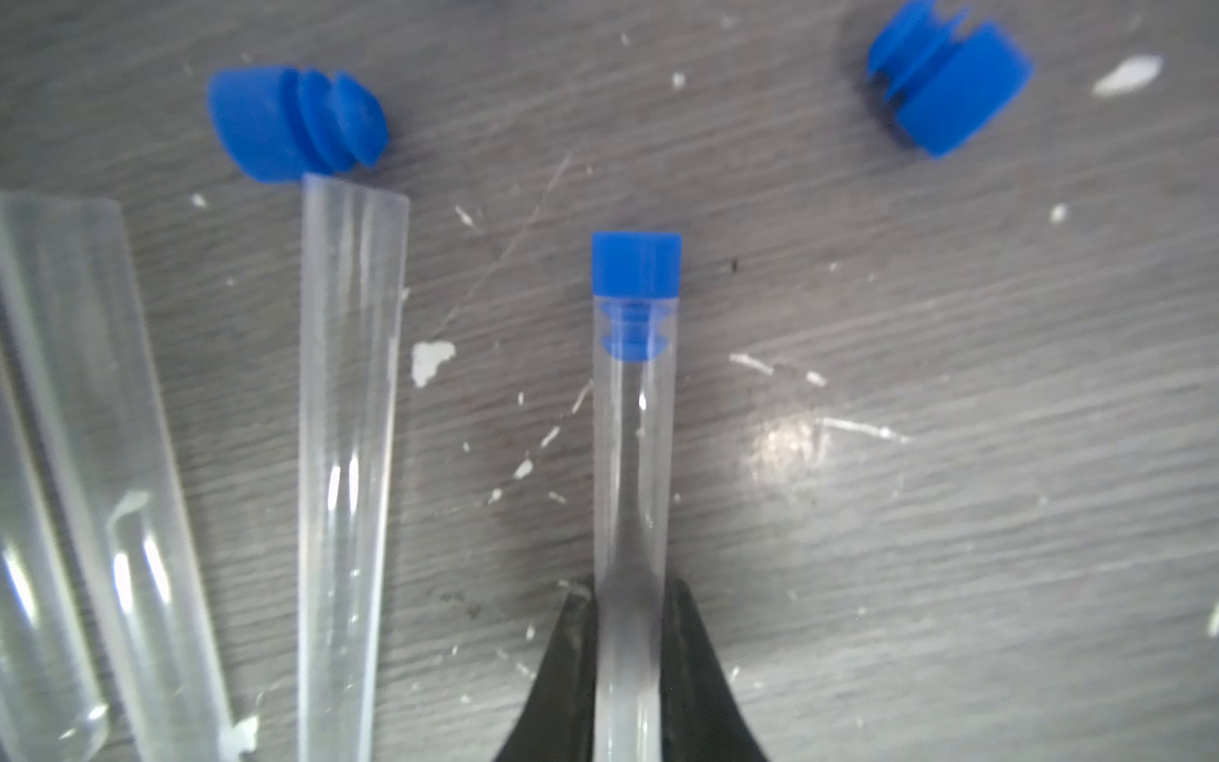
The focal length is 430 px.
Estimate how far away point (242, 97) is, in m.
0.07
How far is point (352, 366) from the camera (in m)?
0.08
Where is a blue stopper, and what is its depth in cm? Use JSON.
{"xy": [294, 122], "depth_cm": 6.7}
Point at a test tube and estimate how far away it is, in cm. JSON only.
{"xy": [353, 247], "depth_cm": 7.9}
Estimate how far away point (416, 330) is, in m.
0.08
